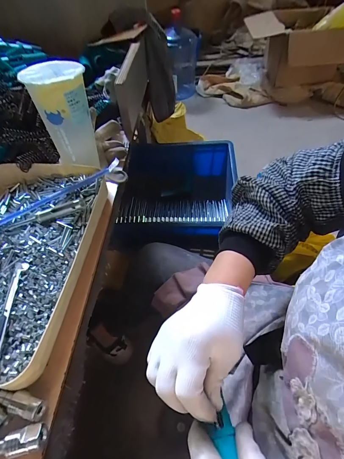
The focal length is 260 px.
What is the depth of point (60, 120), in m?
0.357
